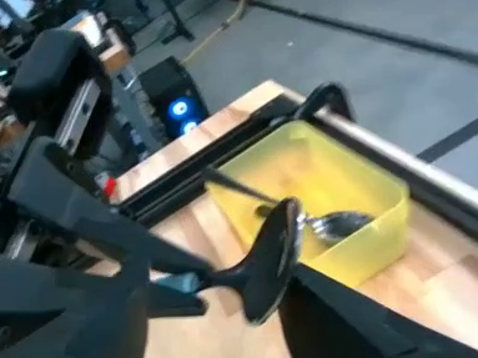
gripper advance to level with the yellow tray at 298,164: 371 millimetres
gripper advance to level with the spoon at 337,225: 252 millimetres
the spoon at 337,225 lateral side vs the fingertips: Right
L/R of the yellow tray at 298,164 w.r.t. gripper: Right
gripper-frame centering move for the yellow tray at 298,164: Right 124 millimetres and down 60 millimetres
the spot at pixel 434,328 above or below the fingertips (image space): Below
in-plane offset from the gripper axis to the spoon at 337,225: Right 132 millimetres and down 88 millimetres
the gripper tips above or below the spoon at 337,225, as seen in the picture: Below
